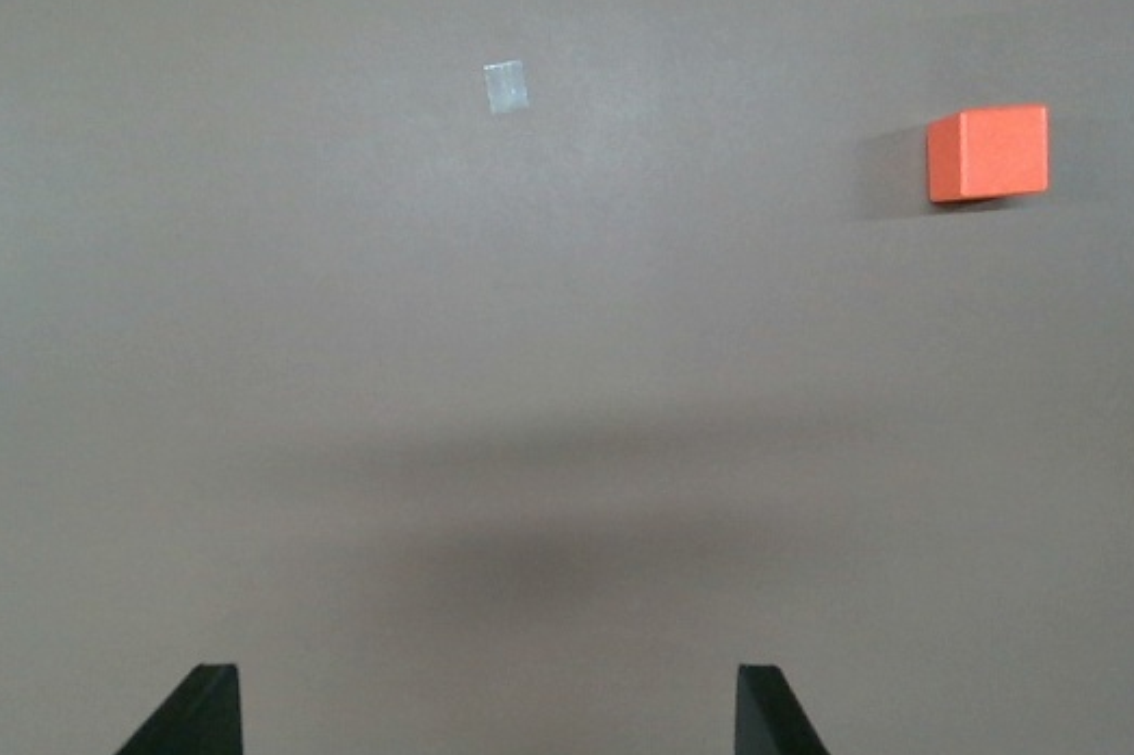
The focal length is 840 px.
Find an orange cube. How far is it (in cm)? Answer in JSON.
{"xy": [987, 150], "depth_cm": 47.4}
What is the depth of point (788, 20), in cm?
50.9
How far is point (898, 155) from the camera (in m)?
0.517
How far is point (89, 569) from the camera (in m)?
0.573
